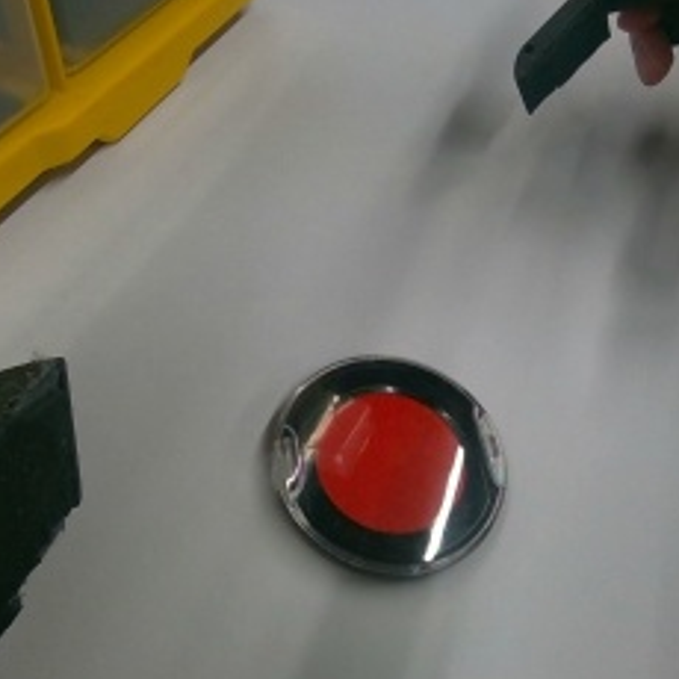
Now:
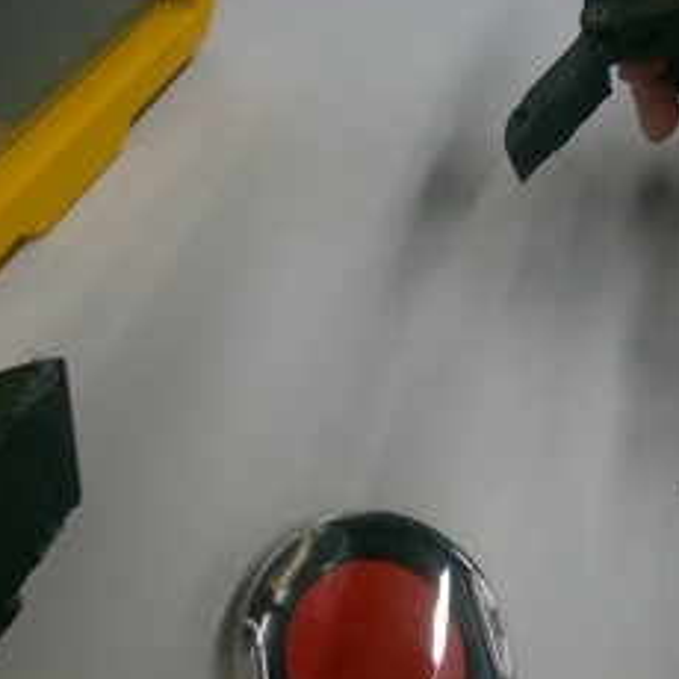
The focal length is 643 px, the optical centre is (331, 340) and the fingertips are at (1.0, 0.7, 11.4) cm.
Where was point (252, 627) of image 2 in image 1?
[288, 432]
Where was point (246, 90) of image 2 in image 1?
[287, 44]
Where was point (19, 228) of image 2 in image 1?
[97, 131]
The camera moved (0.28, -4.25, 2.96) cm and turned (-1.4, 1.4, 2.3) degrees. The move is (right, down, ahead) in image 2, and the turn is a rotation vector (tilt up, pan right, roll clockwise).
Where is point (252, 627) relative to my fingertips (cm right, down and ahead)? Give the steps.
Same point in image 1: (288, 432)
Lens distortion: small
Without the rotation = (288, 432) rotated by (1.4, -1.4, -2.3) degrees = (276, 418)
Disparity in y = 418 - 627 = -209 px
Pixels from centre = 418 - 340 = 78 px
Depth = (focal length * move down - pixels from centre * move ahead) / disparity = (643 * (-4.25) - 78 * 2.96) / (-209) = (-2732.75 - 230.88) / (-209) = -2963.63 / (-209) = 14.2 cm
Right of the camera = (x - centre x) * depth / focal length = (252 - 331) * 14.2 / 643 = -1.7 cm
Down from the camera = (y - centre y) * depth / focal length = (627 - 340) * 14.2 / 643 = 6.3 cm
Offset = (right, down, depth) - fingertips = (-1.7, 6.3, 14.2) - (1.0, 0.7, 11.4) = (-2.7, 5.6, 2.8) cm
Would the fingertips close on that exact spot? no
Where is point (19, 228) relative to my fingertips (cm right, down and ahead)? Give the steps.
Same point in image 1: (97, 131)
Lens distortion: small
Without the rotation = (97, 131) rotated by (1.4, -1.4, -2.3) degrees = (68, 121)
Disparity in y = 121 - 228 = -107 px
Pixels from centre = 121 - 340 = -219 px
Depth = (focal length * move down - pixels from centre * move ahead) / disparity = (643 * (-4.25) - (-219) * 2.96) / (-107) = (-2732.75 - (-648.24)) / (-107) = -2084.51 / (-107) = 19.5 cm
Right of the camera = (x - centre x) * depth / focal length = (19 - 331) * 19.5 / 643 = -9.5 cm
Down from the camera = (y - centre y) * depth / focal length = (228 - 340) * 19.5 / 643 = -3.4 cm
Offset = (right, down, depth) - fingertips = (-9.5, -3.4, 19.5) - (1.0, 0.7, 11.4) = (-10.5, -4.1, 8.1) cm
Would the fingertips close on that exact spot? no
